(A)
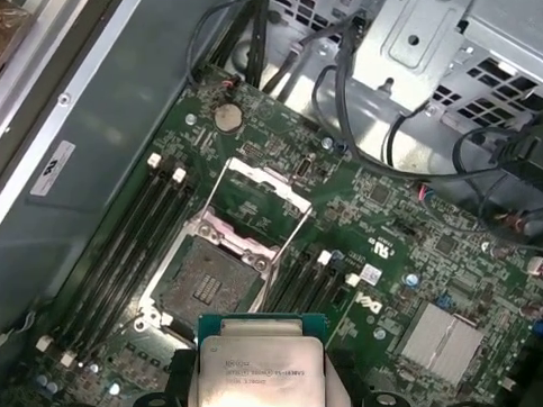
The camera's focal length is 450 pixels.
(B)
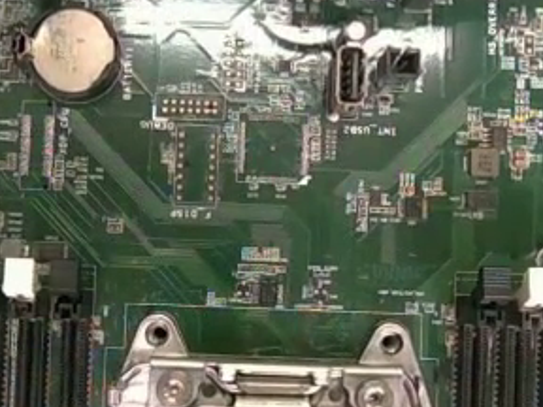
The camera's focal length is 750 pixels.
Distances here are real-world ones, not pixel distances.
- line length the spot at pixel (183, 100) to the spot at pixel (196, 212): 1 inch
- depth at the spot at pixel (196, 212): 7 inches
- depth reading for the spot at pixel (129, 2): 7 inches
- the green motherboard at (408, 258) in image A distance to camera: 13 inches
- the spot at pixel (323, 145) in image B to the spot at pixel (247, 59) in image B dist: 1 inch
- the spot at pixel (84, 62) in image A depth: 7 inches
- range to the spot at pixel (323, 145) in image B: 7 inches
